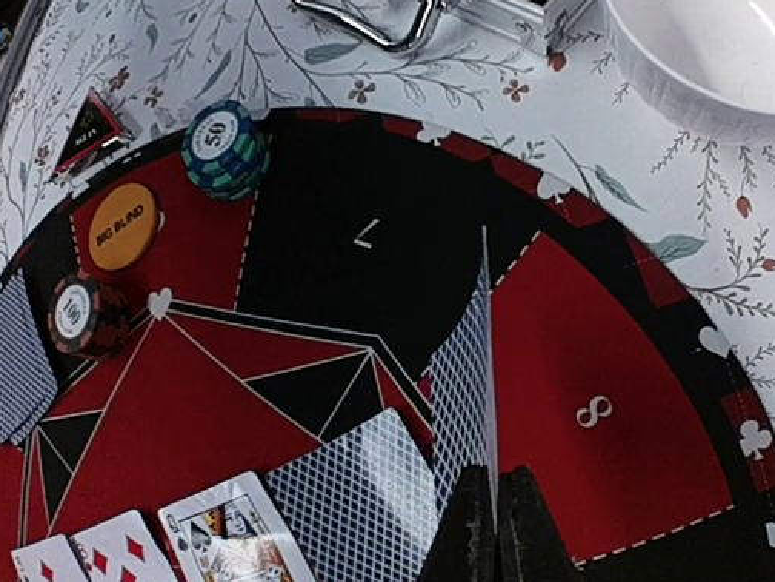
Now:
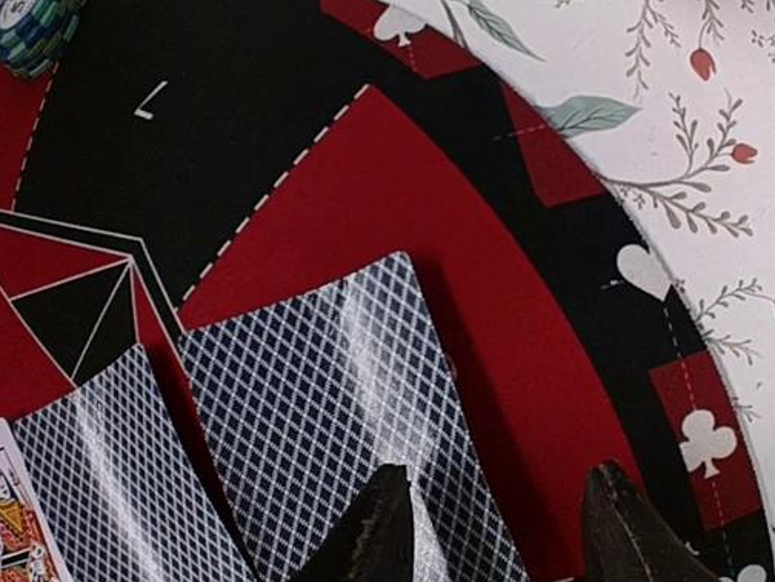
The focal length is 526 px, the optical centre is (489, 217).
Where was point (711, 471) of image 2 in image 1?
[758, 456]
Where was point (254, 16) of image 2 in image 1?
[442, 173]
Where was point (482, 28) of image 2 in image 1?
[606, 189]
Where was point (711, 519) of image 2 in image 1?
[760, 485]
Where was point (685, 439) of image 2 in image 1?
[742, 437]
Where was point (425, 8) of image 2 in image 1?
[567, 174]
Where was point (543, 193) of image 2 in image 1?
[655, 299]
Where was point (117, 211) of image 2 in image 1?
[351, 315]
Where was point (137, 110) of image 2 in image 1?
[356, 239]
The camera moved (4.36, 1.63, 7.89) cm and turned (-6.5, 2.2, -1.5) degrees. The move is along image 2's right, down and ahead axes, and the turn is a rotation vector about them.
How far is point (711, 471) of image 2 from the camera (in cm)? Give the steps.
Match in image 1: (758, 456)
Lens distortion: too large to triangulate
Estimated depth ≈ 10.2 cm
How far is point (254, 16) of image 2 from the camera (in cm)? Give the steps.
Match in image 1: (442, 173)
Lens distortion: too large to triangulate
Estimated depth ≈ 14.1 cm
